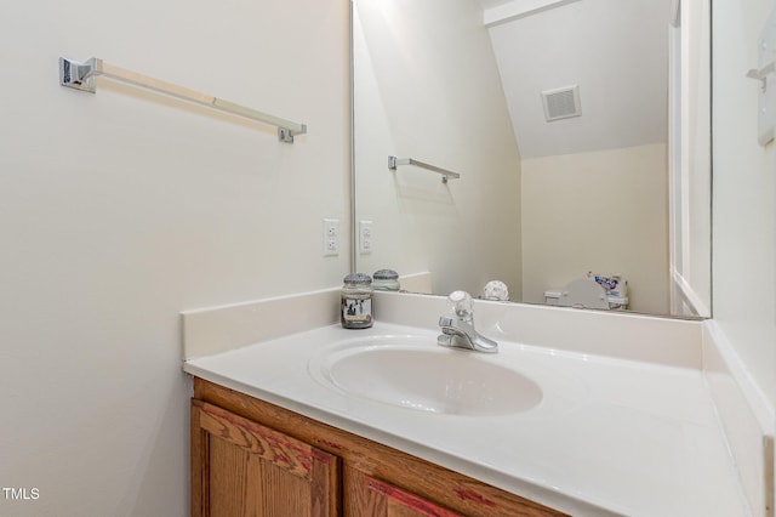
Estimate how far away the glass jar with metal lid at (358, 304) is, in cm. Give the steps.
Edges: (357, 272), (356, 329)
Real size ≈ 16.8 cm
Size in the image = √((357 - 356)² + (329 - 272)²) = 57 px
Focal length ≈ 400 px
Distance from the camera = focal length · real size / size in the image = 400 · 16.8 / 57 = 117.9 cm
